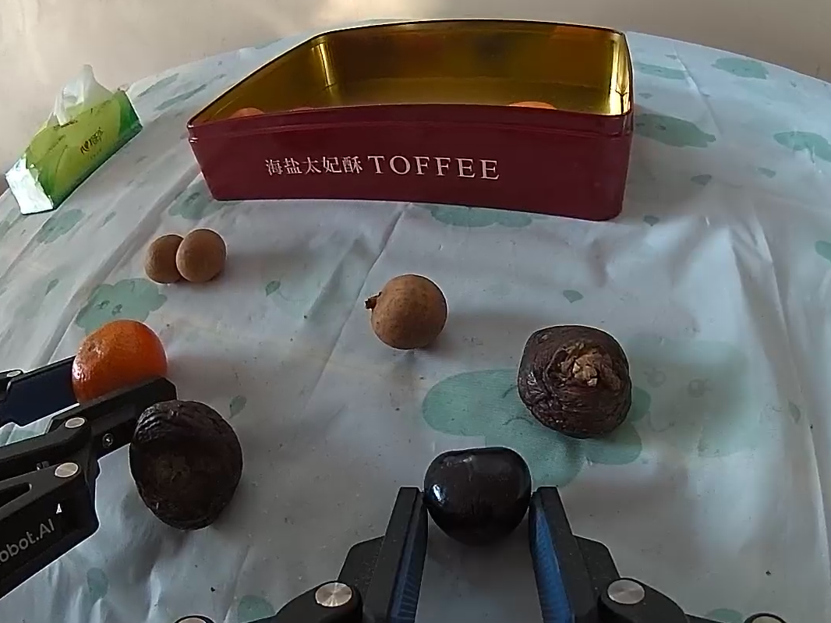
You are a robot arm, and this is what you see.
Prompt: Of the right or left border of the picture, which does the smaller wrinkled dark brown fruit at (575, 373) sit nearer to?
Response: right

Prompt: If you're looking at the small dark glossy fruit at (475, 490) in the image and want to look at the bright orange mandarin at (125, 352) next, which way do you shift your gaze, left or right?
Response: left

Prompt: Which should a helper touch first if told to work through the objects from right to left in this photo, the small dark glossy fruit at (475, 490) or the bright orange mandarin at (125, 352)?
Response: the small dark glossy fruit

